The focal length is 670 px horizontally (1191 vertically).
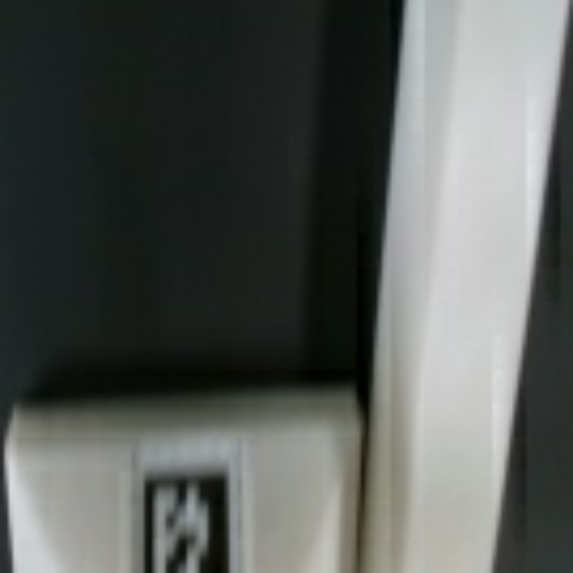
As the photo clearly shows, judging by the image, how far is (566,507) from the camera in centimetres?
19.2

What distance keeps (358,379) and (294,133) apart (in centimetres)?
4.0

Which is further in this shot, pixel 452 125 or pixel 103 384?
pixel 103 384

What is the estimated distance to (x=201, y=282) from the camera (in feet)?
0.533

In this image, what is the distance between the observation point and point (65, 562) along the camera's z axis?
0.514 feet

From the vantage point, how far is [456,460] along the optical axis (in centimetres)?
14.9

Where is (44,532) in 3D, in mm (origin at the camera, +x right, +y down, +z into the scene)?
(-58, 33, 157)

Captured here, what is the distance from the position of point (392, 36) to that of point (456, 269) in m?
0.036

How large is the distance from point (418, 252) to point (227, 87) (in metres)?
0.048

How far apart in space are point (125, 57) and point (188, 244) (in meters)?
0.029

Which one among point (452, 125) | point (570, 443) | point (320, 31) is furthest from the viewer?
point (570, 443)

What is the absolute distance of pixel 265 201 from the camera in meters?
0.161

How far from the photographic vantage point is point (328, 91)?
0.158 meters

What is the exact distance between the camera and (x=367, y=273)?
0.168 m

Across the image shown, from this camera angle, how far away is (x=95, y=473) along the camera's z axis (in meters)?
0.158

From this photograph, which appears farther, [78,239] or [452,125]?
[78,239]

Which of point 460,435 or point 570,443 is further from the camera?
point 570,443

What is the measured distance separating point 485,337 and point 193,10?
7.4 centimetres

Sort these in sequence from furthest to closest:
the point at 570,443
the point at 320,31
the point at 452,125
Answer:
the point at 570,443, the point at 320,31, the point at 452,125

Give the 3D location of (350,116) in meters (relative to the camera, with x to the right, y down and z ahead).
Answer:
(0.015, -0.022, 0.160)

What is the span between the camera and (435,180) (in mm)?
136

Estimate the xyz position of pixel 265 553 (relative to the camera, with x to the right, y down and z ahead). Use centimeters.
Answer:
(-0.5, 3.7, 16.4)

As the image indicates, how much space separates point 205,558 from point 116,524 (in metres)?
0.022
